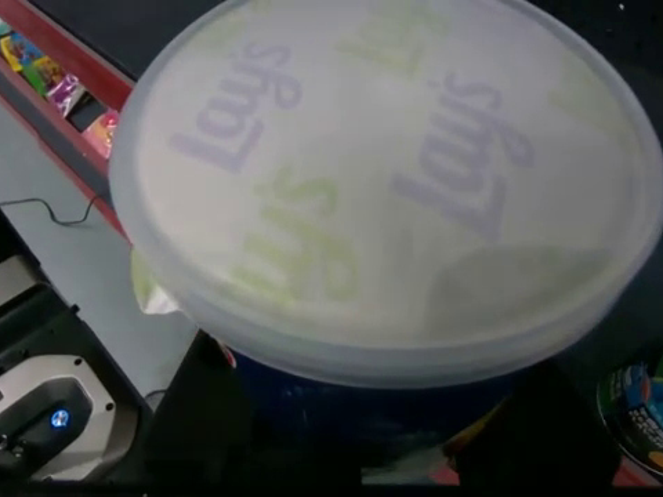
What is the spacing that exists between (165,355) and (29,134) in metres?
1.019

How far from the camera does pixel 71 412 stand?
0.414m

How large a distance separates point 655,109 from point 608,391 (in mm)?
251

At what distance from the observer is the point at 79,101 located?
3.288ft

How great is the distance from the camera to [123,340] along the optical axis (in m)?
1.248

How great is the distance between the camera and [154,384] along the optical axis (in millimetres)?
1186

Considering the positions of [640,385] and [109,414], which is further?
[109,414]

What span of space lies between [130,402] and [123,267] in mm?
1033

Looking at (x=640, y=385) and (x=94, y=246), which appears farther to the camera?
(x=94, y=246)

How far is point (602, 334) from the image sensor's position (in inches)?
10.81

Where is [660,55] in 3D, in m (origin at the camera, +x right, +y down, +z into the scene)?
(0.269, -0.158, 0.381)

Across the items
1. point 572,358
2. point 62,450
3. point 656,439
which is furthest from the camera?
point 62,450

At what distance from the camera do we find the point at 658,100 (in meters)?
0.374

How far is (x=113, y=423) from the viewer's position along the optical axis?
40.4 cm

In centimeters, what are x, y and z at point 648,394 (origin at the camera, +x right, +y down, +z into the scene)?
(13.8, 6.3, 20.3)

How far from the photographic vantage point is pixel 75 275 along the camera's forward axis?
134.6 cm

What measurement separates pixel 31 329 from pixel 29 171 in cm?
134.2

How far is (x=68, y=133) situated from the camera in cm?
100.0

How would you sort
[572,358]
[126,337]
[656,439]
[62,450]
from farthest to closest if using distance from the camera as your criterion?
1. [126,337]
2. [62,450]
3. [572,358]
4. [656,439]

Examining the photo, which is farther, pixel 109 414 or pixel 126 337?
pixel 126 337

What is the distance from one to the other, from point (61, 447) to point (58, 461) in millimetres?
12

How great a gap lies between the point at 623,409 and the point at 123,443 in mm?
378

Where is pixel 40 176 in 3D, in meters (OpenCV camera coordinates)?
(-0.992, -0.248, 1.514)
